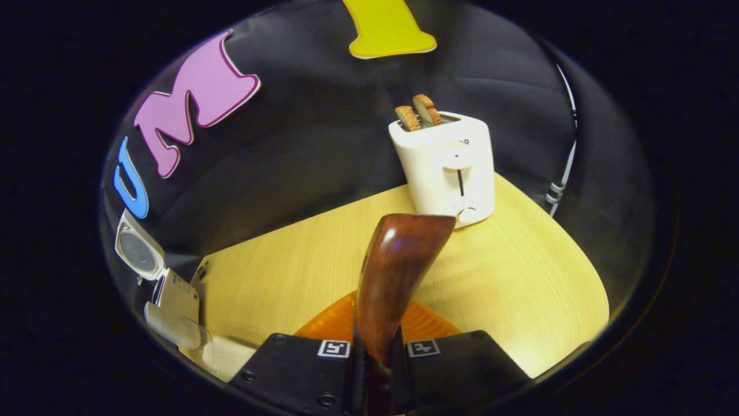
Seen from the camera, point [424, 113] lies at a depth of 25.3 centimeters.
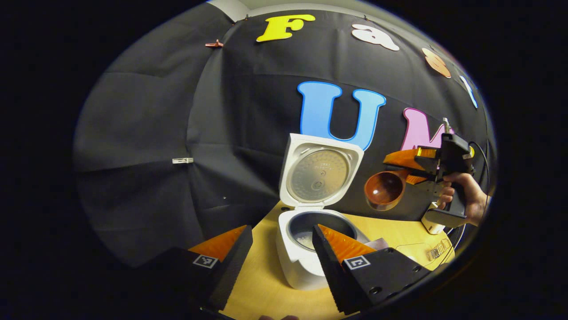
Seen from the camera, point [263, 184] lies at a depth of 69.2 centimeters.
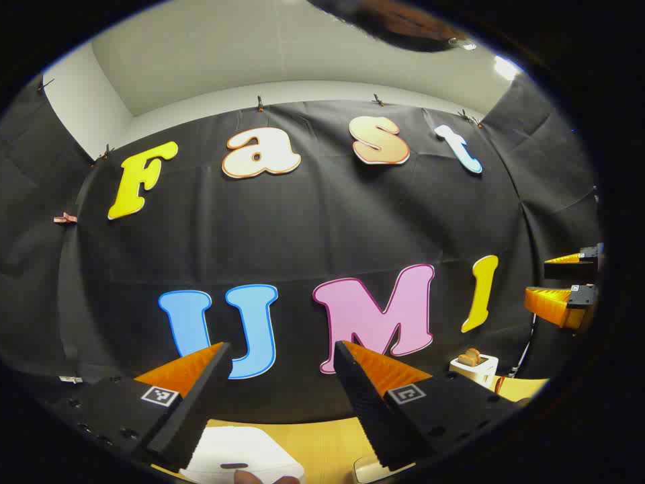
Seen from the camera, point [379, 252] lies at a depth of 51.3 centimeters.
